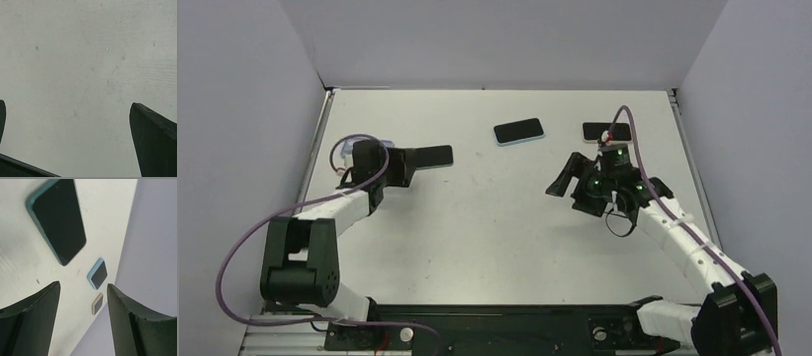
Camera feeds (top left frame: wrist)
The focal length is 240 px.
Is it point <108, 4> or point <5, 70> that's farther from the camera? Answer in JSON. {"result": "point <5, 70>"}
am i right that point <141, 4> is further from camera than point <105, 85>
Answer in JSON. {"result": false}
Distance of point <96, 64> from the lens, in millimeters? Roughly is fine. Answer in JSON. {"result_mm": 289}
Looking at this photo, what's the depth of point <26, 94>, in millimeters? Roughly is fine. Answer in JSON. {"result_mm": 380}
